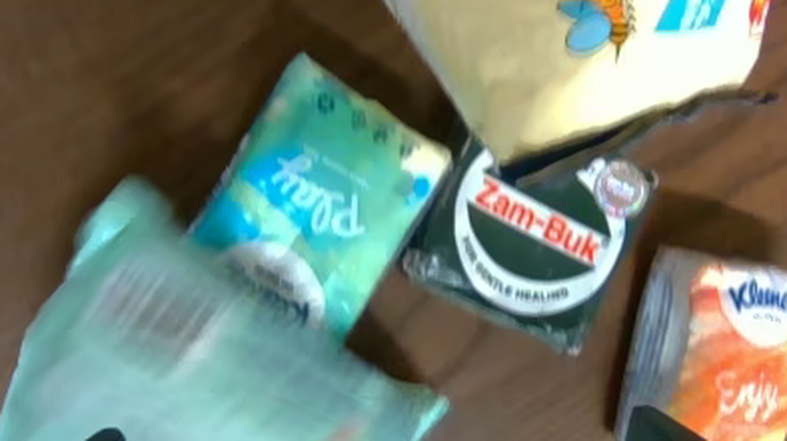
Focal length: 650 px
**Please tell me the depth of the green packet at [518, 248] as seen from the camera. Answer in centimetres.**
19.2

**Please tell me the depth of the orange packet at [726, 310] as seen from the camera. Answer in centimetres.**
20.4

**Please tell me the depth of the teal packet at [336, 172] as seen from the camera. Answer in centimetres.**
17.3

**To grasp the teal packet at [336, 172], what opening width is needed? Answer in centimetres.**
5.0

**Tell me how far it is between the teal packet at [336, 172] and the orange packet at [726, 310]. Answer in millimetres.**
132

